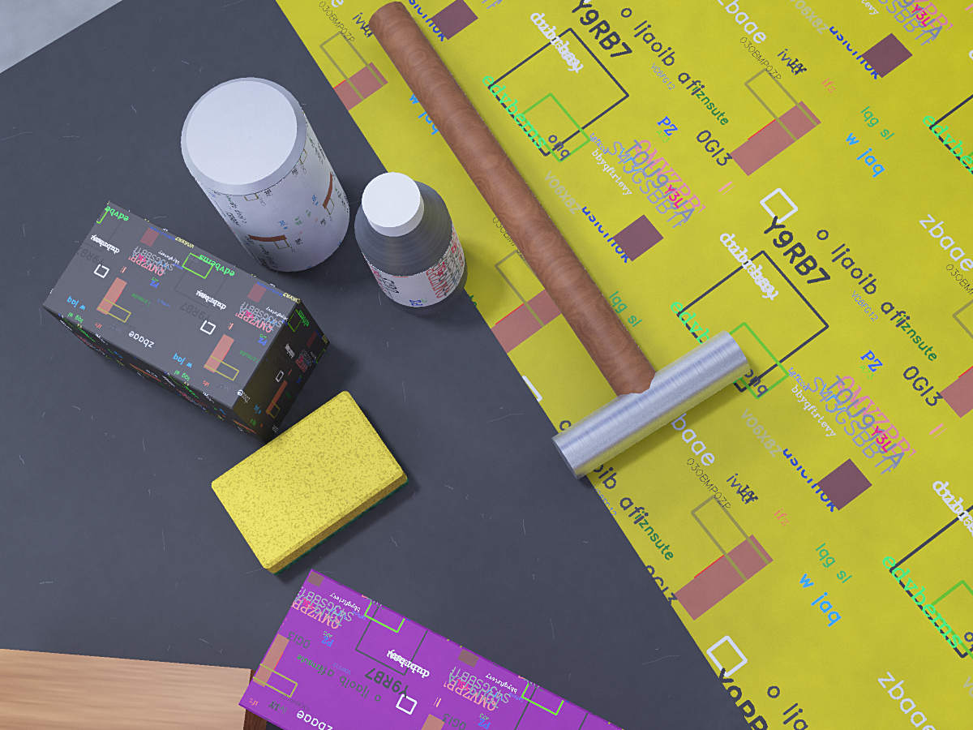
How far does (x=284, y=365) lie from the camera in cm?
88.4

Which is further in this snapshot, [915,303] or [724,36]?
[724,36]

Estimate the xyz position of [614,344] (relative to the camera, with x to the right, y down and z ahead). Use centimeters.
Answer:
(6.9, -1.1, 88.7)

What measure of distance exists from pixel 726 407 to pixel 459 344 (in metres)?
0.152

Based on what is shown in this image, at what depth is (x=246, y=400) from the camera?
85.9 centimetres

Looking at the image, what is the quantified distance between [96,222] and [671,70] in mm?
339

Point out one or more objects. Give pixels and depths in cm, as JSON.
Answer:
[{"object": "can", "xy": [266, 173], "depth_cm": 83.4}, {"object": "bottle", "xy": [410, 244], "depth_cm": 85.0}]

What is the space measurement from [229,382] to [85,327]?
86mm

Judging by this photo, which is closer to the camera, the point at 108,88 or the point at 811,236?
the point at 811,236

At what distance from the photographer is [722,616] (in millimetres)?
865

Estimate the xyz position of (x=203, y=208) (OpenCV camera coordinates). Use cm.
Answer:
(-16.6, -9.2, 96.7)

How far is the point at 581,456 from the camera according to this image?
87.2 cm

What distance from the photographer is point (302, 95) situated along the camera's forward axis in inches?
38.63

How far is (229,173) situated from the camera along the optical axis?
0.836 meters

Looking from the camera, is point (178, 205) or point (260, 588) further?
point (178, 205)

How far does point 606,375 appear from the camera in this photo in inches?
35.12

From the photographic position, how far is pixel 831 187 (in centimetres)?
92.7

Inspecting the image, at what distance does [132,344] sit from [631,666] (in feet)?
1.021
